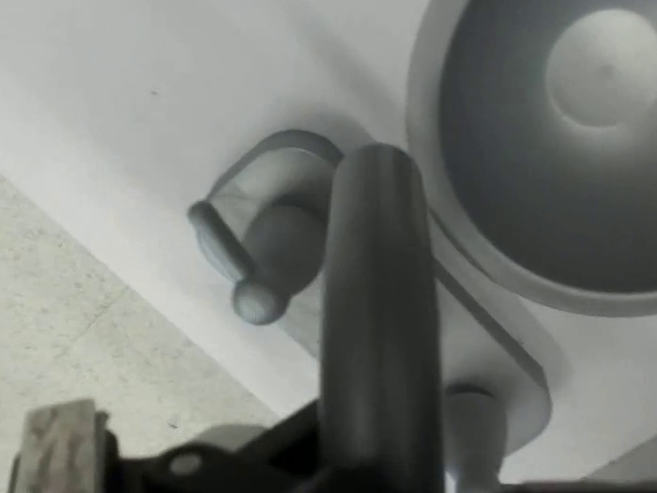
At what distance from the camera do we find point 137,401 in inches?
42.94

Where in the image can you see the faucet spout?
(381, 299)

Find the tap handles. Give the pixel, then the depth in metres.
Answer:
(284, 251), 0.225 metres

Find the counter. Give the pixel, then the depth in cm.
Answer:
(120, 83), 26.0 cm

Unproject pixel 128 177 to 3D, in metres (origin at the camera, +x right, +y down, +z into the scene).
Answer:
(-0.074, -0.026, 0.274)

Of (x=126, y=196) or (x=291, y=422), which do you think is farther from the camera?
(x=126, y=196)

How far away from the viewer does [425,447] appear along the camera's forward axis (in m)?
0.10

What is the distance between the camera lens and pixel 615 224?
0.817ft

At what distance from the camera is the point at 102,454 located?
0.342ft

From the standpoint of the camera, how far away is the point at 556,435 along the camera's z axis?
0.29 meters

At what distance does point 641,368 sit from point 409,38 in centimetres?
16.4

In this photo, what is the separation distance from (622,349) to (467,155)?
0.11m

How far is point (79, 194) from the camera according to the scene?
0.28m

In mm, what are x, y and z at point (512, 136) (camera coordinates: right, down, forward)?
(68, -40, 247)

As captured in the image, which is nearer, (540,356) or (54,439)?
(54,439)

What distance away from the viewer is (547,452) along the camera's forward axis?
0.30 meters

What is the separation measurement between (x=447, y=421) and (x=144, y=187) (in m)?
0.14

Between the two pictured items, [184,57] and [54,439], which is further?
[184,57]

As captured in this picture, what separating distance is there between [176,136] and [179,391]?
34.04 inches

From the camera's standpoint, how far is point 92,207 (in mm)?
282
